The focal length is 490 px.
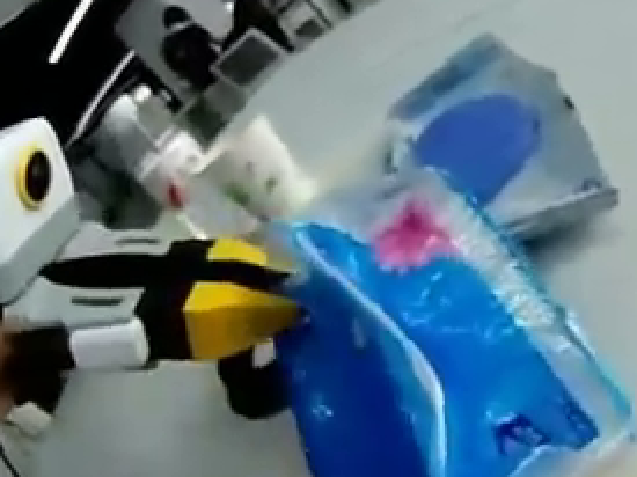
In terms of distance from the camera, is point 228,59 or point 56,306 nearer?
point 56,306

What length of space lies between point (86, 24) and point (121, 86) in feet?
3.013

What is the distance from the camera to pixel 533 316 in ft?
0.449

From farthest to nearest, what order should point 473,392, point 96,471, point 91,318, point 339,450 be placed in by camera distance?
point 96,471
point 91,318
point 339,450
point 473,392

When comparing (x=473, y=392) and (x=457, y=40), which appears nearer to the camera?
(x=473, y=392)

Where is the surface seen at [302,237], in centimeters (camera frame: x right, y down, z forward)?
(-0.6, -0.1, 18.0)

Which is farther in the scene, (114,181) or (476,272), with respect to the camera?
(114,181)

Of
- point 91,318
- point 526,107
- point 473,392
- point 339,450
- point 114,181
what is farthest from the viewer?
point 114,181

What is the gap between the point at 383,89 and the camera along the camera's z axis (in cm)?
49.9

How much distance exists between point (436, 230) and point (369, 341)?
56mm

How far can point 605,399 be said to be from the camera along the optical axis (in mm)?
110

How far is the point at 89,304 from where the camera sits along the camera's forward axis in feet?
0.615

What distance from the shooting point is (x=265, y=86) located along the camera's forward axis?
119.4cm

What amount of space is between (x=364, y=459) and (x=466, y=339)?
0.050 m

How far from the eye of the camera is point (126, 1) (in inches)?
188.67

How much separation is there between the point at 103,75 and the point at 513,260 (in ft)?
19.385

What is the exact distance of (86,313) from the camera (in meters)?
0.182

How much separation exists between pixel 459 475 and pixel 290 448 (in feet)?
0.381

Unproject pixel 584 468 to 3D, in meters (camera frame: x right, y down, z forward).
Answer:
(0.073, 0.064, 0.111)

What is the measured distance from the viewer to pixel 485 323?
0.471ft

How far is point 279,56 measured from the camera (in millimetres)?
3110

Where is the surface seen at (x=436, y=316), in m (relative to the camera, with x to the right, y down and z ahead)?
(0.038, 0.025, 0.154)

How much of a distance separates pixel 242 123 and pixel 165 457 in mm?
810
